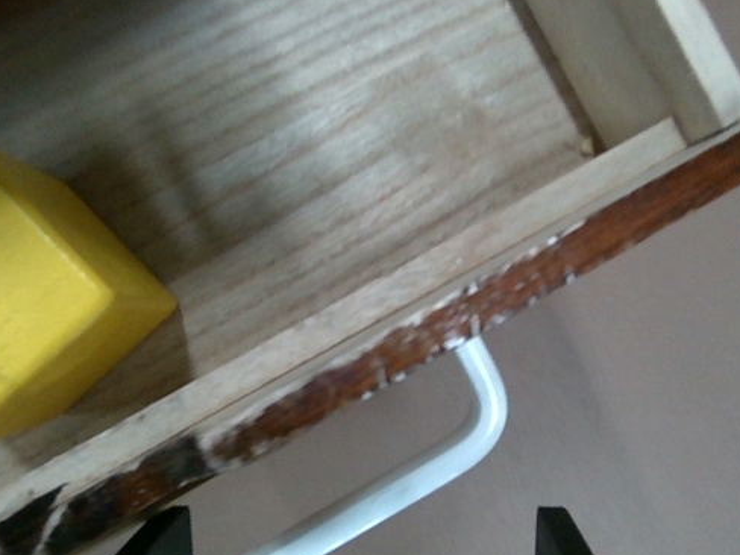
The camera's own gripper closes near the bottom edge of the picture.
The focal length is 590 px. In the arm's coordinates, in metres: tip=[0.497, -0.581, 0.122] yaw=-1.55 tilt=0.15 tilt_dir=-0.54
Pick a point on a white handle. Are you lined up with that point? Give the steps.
White handle: pixel (366, 510)
Where the gripper would land: (359, 451)
Gap right in the image ≈ 0.001 m
Gap up in the image ≈ 0.012 m (measured parallel to the ground, though from here the point appears below the landing spot)
Image right, in the arm's axes = (cos(yaw), sin(yaw)) = (cos(-1.55), sin(-1.55)) = (0.021, -1.000)
Image up, in the arm's axes = (-sin(yaw), cos(yaw)) = (1.000, 0.021)
Move = gap right * image right + gap up * image up = 0.001 * (0.021, -1.000) + 0.012 * (1.000, 0.021) = (0.012, -0.001) m
Target = tip + move = (0.497, -0.581) + (0.012, -0.001) = (0.509, -0.582) m
Distance to move = sqrt(0.012^2 + (-0.001)^2) = 0.012 m
Lined up (within 0.02 m)? 0.012 < 0.02, so yes
